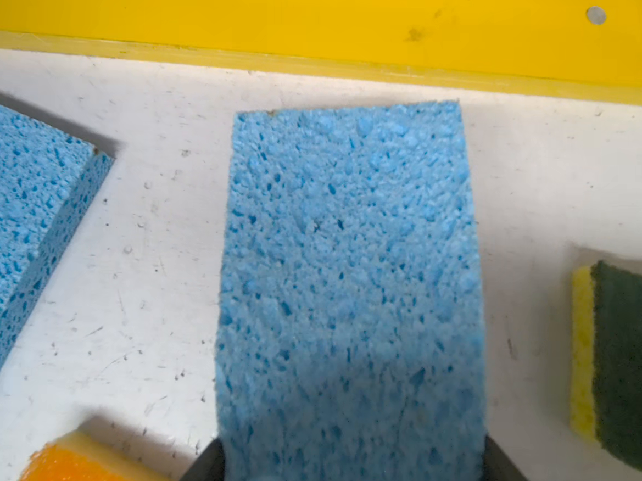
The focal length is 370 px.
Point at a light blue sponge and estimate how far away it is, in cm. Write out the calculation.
Location: (350, 272)
Edges: (216, 340), (484, 340)
Span in the image = 484 − 216 = 268 px
Actual span ≈ 6.8 cm
Depth = focal length × actual span / span in the image = 370 × 6.8 / 268 = 9.4 cm
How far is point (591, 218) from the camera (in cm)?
17.0
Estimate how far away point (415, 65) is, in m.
0.173
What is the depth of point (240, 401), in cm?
9.0
